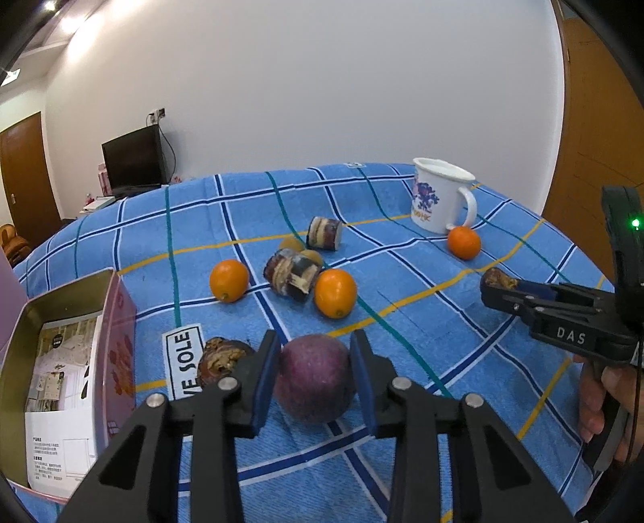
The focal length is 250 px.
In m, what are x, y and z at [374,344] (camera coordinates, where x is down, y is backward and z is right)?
(0.052, -0.175, 0.044)

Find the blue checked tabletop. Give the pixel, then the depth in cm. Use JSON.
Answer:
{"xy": [423, 322], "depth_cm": 19.0}

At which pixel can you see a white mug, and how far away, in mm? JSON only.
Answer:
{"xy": [440, 195], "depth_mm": 293}

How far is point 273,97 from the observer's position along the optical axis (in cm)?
102.9

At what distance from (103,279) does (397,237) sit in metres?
0.332

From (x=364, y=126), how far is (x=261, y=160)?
0.602m

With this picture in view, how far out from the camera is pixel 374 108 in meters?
0.965

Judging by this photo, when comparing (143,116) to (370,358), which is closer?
(370,358)

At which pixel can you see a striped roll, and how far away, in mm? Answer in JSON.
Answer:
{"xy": [291, 274], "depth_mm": 197}

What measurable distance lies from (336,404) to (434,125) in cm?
127.1

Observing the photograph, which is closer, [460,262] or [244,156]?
[460,262]

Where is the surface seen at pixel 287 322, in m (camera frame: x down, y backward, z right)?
(0.037, -0.191, -0.022)

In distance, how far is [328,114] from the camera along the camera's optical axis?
3.405 feet

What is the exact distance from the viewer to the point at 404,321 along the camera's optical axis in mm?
192

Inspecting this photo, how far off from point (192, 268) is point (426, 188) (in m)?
0.313

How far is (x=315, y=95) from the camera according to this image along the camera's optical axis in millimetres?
988

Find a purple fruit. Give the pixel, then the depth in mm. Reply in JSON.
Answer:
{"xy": [314, 378], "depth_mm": 105}

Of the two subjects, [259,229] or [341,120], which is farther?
[341,120]

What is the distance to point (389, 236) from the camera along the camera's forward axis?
1.001ft

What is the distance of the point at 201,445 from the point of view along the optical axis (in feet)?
0.160

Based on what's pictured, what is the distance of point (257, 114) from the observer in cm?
110.5

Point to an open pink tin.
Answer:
(72,362)
